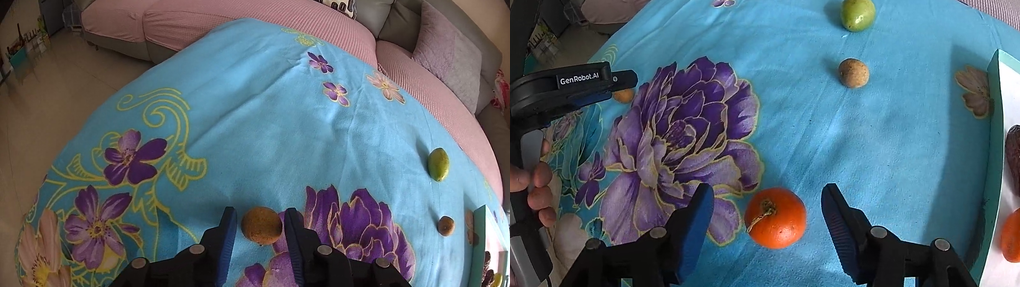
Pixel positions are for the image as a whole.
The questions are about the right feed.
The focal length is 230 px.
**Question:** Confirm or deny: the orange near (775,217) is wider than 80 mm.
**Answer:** nope

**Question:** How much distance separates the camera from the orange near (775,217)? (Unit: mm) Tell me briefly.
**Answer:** 110 mm, roughly.

